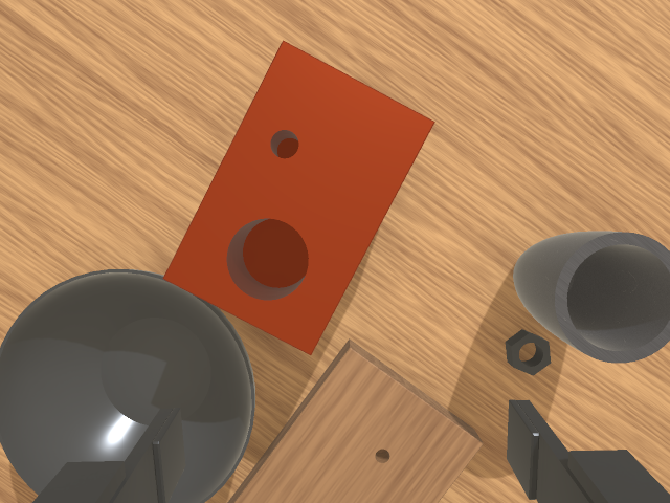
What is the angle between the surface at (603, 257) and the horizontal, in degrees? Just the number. 83
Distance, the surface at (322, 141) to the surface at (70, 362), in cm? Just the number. 17
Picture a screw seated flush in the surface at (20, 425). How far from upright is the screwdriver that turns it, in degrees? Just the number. 72
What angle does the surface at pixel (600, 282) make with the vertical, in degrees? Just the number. 10
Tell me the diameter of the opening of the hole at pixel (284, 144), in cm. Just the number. 1
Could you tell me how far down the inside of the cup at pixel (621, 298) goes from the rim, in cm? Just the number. 7
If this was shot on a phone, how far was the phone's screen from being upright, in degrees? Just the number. 86
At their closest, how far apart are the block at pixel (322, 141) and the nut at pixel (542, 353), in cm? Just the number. 9
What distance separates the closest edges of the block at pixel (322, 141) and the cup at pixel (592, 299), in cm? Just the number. 7
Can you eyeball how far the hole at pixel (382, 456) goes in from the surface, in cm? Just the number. 1
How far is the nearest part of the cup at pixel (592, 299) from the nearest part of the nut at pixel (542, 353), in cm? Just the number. 1
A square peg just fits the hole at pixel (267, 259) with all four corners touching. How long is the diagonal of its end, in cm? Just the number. 3
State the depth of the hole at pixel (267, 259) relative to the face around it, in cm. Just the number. 3
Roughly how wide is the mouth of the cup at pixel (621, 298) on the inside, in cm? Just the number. 4
